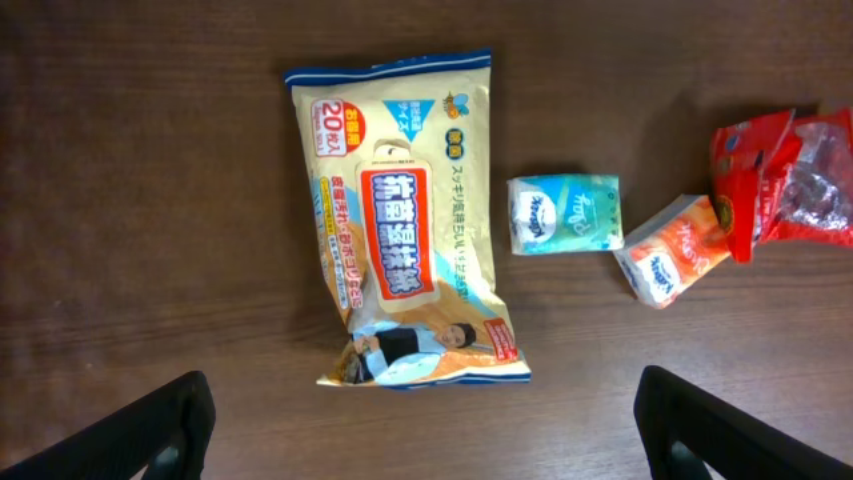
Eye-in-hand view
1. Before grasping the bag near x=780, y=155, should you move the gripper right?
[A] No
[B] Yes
B
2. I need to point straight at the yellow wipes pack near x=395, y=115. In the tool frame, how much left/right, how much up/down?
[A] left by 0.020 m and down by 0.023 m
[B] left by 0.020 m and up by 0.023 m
B
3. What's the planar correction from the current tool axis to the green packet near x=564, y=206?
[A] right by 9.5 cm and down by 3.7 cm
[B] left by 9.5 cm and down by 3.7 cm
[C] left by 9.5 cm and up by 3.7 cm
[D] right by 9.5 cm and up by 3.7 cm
A
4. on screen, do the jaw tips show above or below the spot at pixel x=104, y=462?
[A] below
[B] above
B
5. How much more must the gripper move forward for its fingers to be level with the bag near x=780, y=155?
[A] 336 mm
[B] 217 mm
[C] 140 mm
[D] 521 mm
B
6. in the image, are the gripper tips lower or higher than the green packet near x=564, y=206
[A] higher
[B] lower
B
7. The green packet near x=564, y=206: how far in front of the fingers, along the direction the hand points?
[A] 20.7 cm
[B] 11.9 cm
A
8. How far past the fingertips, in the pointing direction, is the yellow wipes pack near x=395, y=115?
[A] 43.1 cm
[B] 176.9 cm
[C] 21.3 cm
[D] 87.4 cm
C
